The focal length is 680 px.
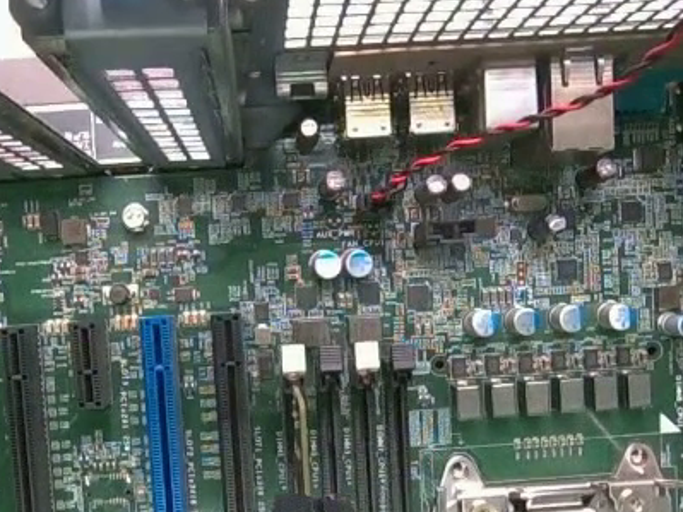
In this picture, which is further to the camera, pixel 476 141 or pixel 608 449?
pixel 608 449

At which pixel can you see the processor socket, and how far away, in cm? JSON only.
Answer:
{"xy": [557, 509], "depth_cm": 20.5}

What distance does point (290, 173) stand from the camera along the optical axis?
204 mm

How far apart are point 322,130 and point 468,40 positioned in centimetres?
5.1

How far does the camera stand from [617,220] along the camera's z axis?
0.215 meters

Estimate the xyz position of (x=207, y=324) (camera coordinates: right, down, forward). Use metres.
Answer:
(-0.040, 0.021, 0.199)

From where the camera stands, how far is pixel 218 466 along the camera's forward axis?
197 millimetres

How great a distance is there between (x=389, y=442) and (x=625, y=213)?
100mm

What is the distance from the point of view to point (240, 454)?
0.195 meters

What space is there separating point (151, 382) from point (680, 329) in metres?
0.157

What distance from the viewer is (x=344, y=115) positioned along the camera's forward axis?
192 millimetres

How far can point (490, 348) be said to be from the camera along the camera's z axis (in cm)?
20.8

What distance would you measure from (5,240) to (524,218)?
0.156 meters

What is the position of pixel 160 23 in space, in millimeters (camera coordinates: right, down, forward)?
(-25, -32, 93)

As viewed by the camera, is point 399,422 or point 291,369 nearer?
point 291,369

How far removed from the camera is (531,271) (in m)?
0.211

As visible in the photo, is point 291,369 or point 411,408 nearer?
point 291,369

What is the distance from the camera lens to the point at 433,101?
7.61 inches

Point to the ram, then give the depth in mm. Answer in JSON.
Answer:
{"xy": [298, 423], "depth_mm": 199}
